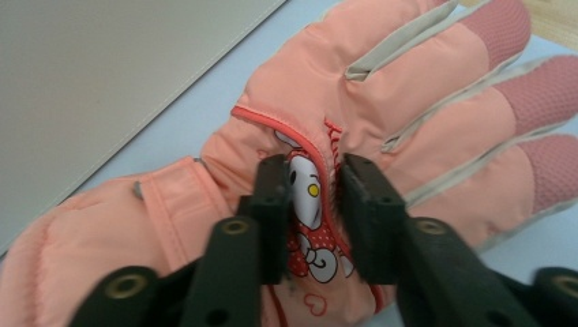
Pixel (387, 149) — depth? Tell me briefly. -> 12 cm or so.
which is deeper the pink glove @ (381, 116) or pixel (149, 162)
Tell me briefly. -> Pixel (149, 162), by depth.
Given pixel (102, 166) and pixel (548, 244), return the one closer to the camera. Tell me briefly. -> Going with pixel (548, 244).
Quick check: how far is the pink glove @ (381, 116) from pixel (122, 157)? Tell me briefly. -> Looks like 13 cm.
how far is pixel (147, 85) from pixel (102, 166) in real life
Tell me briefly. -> Best guess: 5 cm.
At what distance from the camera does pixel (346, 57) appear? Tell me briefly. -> 12 cm, roughly.
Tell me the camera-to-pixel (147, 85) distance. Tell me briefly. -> I'd estimate 17 cm.
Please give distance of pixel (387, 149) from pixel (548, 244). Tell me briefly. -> That's roughly 7 cm.
